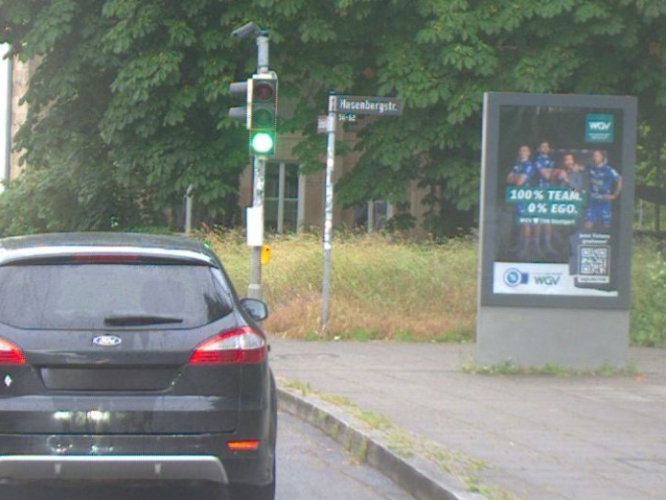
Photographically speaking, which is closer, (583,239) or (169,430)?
(169,430)

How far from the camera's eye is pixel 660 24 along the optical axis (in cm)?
4949

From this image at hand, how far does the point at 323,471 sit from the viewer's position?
19.5 m

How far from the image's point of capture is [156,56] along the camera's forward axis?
5231cm

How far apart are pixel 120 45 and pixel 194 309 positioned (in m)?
38.6

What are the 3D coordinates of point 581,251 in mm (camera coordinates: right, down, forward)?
(2268, 16, 30322)

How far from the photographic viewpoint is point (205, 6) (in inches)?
2021

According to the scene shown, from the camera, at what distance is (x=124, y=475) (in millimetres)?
15833

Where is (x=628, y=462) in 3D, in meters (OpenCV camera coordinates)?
(1.67, 1.19, 18.70)

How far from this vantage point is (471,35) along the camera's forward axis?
49.9 meters

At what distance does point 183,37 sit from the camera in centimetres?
5193

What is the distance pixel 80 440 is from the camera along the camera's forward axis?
15.8 metres

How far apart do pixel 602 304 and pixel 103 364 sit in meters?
15.1

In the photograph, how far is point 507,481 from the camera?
56.3 feet

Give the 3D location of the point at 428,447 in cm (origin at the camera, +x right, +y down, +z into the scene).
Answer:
(56, 116, 1940)

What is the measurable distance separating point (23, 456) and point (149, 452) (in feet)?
2.01

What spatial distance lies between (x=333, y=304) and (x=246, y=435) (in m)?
24.1

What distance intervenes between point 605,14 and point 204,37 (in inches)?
250

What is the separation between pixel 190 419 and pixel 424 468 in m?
3.51
